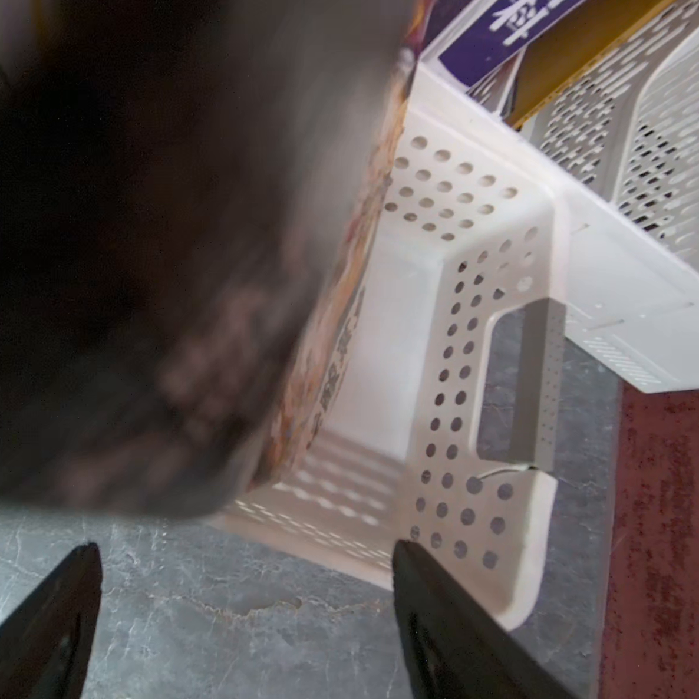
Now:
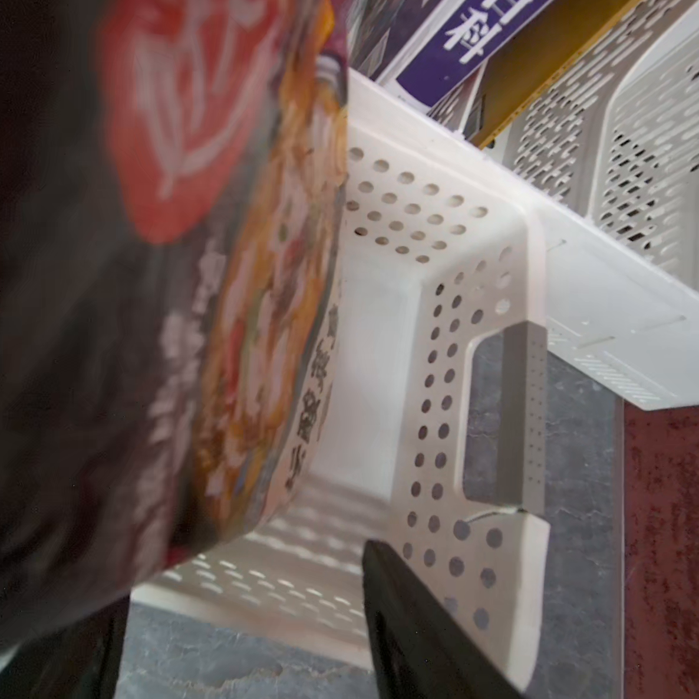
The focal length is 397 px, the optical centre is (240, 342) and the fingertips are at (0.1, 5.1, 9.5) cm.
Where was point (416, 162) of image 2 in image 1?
[453, 141]
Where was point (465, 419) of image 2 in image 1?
[482, 387]
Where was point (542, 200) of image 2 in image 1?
[571, 183]
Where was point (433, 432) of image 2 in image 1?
[450, 399]
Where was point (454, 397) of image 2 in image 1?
[472, 367]
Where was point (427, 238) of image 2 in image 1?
[454, 217]
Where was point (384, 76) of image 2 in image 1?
[427, 52]
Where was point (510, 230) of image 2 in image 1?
[537, 212]
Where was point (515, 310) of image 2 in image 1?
[537, 288]
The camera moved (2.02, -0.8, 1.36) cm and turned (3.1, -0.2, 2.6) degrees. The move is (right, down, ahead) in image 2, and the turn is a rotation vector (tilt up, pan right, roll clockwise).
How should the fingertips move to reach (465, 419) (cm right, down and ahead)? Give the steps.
Same point in image 1: (482, 387)
Lens distortion: small
Corrected for the turn = (482, 387) rotated by (-3.1, 0.2, -2.6) degrees = (488, 398)
Shift in x = 488 - 465 = 23 px
Pixels from centre = 488 - 240 = 248 px
Depth = (focal length × move right - pixels from centre × move ahead) / shift = (397 × 2.02 - 248 × 1.36) / 23 = (801.94 - 337.28) / 23 = 464.66 / 23 = 20.2 cm
Right of the camera ≈ 11.5 cm
Down from the camera ≈ 3.7 cm
Offset = (right, down, depth) - fingertips = (11.5, 3.7, 20.2) - (0.1, 5.1, 9.5) = (11.4, -1.4, 10.7) cm
Between the fingers? no
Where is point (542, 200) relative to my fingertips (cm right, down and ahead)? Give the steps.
Same point in image 1: (571, 183)
Lens distortion: small, but non-square pixels can throw off triangulation
Depth by eye ≈ 20.1 cm
Right of the camera ≈ 15.3 cm
Down from the camera ≈ -6.7 cm
Offset = (right, down, depth) - fingertips = (15.3, -6.7, 20.1) - (0.1, 5.1, 9.5) = (15.2, -11.8, 10.6) cm
Between the fingers? no
